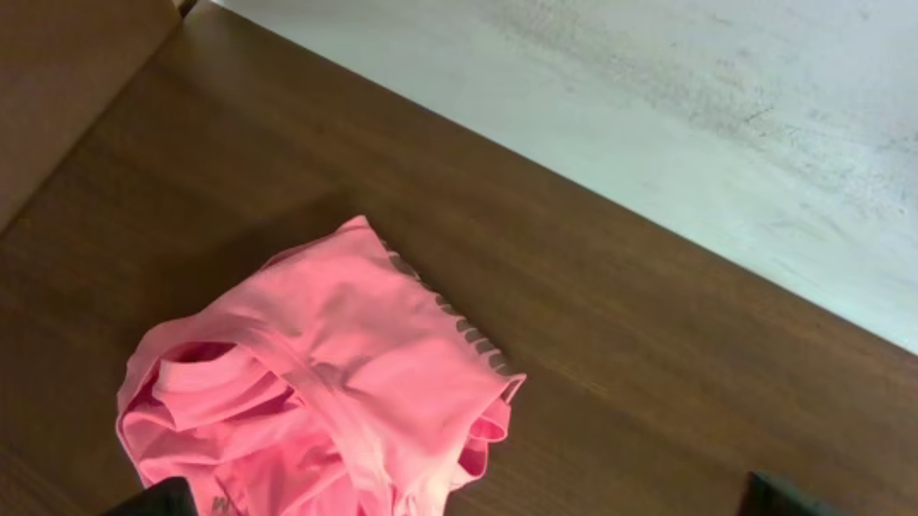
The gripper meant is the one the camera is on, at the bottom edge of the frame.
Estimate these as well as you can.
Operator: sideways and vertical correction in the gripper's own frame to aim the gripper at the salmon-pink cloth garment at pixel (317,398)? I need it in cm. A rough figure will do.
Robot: left 9, down 11
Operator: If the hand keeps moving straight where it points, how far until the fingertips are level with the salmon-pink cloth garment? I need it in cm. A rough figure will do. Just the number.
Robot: 19
